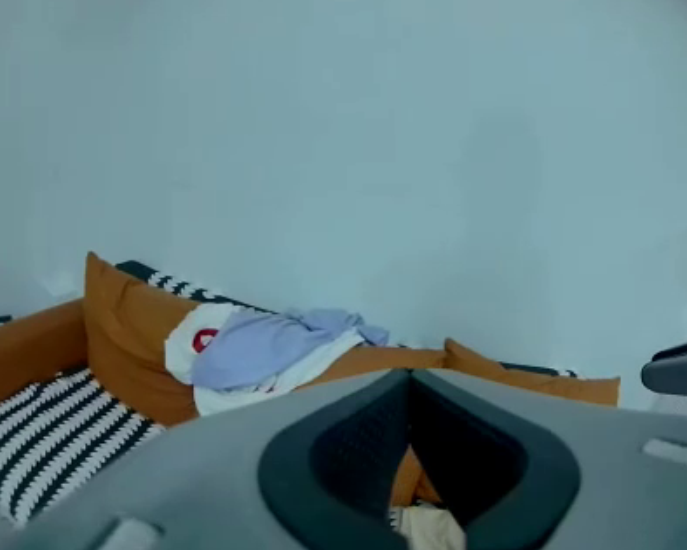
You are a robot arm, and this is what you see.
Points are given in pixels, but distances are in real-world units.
<question>Next, the distance between point column 382, row 27 and point column 415, row 379.</question>
<answer>794mm</answer>
<question>Is the separation between point column 349, row 61 and the camera under 900mm? Answer yes or no.</question>
<answer>Yes</answer>
<question>How much is the distance from point column 368, row 268 to point column 354, row 278?</question>
<answer>46mm</answer>
<question>From this vantage point, how far off is point column 354, row 278?</question>
<answer>682mm</answer>
<question>Could you estimate how far point column 368, row 70 is from the camera?</question>
<answer>546mm</answer>
<question>Report the depth value at point column 368, row 268.</question>
<answer>667mm</answer>
<question>Is it the case that point column 166, row 191 is closer to the camera than point column 415, row 379? Answer yes or no.</question>
<answer>No</answer>
<question>Where along the depth axis is point column 382, row 27, counting from the camera?</question>
<answer>506mm</answer>
